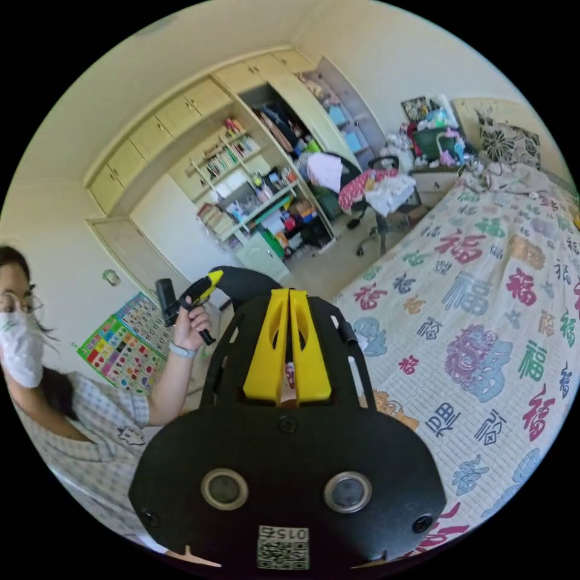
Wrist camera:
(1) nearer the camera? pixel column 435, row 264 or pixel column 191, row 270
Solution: pixel column 435, row 264
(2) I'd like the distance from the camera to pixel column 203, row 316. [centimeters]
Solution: approx. 38.0 centimetres
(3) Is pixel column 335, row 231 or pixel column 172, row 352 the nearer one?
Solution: pixel column 172, row 352
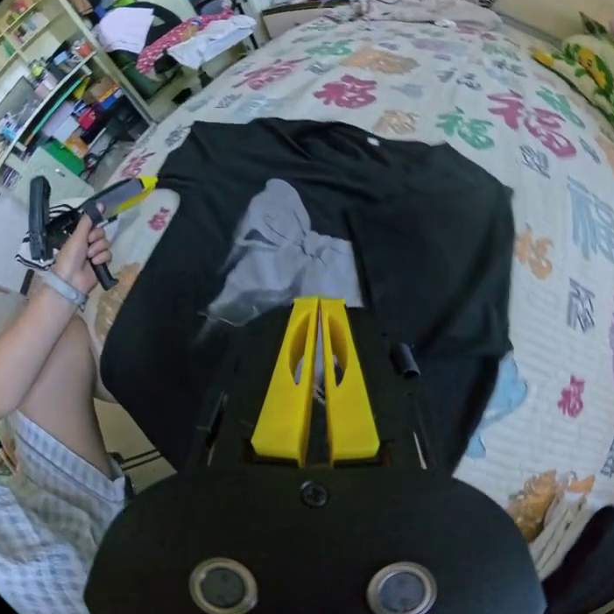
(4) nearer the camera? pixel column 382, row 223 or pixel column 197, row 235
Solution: pixel column 382, row 223
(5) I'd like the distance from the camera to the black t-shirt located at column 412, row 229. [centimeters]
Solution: approx. 29.3 centimetres
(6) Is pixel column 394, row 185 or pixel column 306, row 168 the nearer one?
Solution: pixel column 394, row 185
